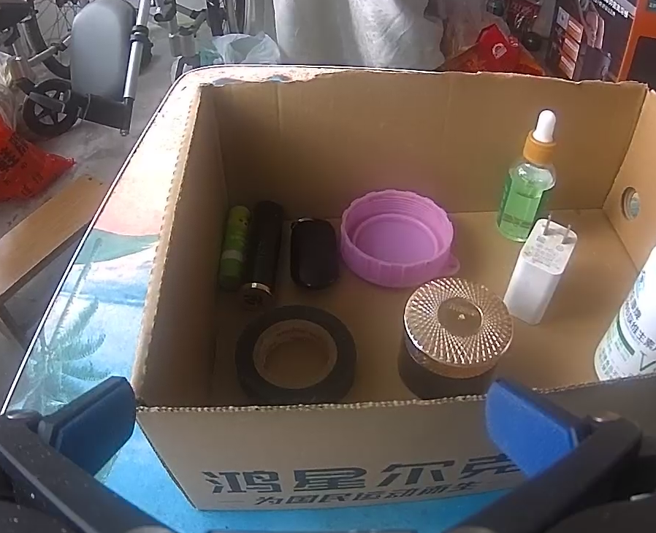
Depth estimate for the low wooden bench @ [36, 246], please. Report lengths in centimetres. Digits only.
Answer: 81.8
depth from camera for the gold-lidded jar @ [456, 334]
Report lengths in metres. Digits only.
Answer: 0.283
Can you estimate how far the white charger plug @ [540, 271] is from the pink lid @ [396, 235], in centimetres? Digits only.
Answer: 11.3
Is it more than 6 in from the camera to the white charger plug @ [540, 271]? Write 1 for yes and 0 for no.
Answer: 1
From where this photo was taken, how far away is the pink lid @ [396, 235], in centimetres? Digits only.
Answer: 38.8
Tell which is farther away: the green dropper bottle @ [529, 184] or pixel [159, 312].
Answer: green dropper bottle @ [529, 184]
